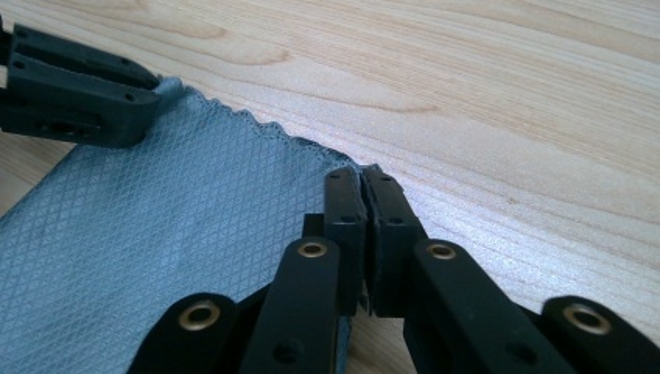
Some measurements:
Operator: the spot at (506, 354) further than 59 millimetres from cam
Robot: no
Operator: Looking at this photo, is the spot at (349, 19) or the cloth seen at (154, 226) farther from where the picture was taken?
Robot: the spot at (349, 19)
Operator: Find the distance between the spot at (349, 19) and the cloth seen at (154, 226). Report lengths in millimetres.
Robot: 117 millimetres
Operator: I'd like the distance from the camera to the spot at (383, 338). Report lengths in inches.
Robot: 3.9 inches
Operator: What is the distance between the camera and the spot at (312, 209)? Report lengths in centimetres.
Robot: 10.0 centimetres
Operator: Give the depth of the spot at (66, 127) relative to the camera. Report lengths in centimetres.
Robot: 10.6 centimetres
